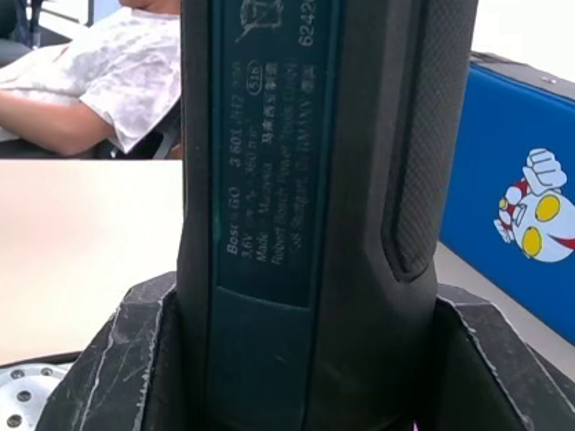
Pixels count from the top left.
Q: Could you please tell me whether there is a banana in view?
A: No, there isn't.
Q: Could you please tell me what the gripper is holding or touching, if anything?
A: The gripper is holding a dark green and black Bosch tool with printed text on it.
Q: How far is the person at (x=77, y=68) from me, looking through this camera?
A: I'd say 45.3 inches.
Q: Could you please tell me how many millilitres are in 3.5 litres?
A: There are 3,500 millilitres in 3.5 litres.
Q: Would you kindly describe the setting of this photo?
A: Indoors, at a light-coloured table.
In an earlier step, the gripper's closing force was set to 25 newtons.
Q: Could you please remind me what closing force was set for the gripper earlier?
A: 25 newtons.
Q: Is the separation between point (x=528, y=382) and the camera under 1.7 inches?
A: nope
